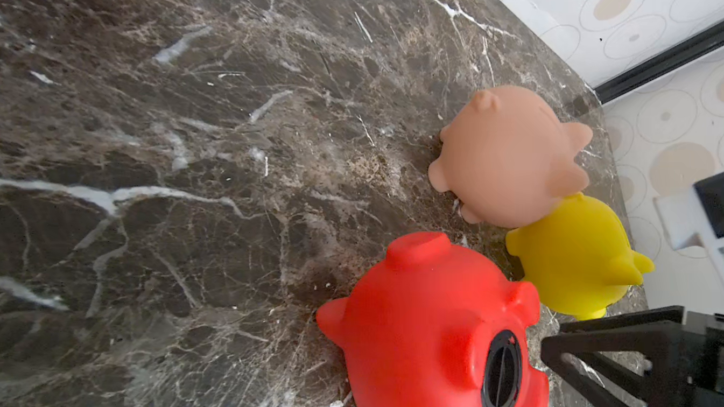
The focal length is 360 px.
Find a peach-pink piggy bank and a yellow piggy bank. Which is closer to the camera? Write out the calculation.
Peach-pink piggy bank: pixel (506, 163), depth ≈ 28.1 cm
Yellow piggy bank: pixel (581, 265), depth ≈ 33.2 cm
Depths: 28.1 < 33.2
Closer: peach-pink piggy bank
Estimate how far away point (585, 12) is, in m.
0.629
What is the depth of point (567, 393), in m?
0.410
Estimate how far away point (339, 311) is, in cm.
20.9
